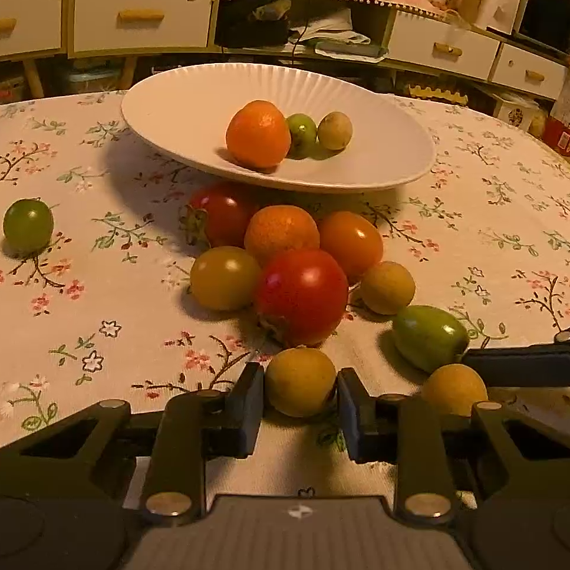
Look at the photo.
<question>To touch the green fruit at (x=431, y=339) and then the yellowish fruit at (x=300, y=376), should the gripper travel to the left or right?
A: right
B: left</question>
<answer>B: left</answer>
<question>Which direction, right or left, would you tug the green fruit at (x=431, y=339) to get it nearer the middle of the image?
A: right
B: left</question>
<answer>B: left</answer>
<question>Suppose the image is cut in two down the middle and only the right piece is saved. Is the part of the white ribbed plate at (x=183, y=109) in the saved piece?
A: no
B: yes</question>
<answer>A: no</answer>
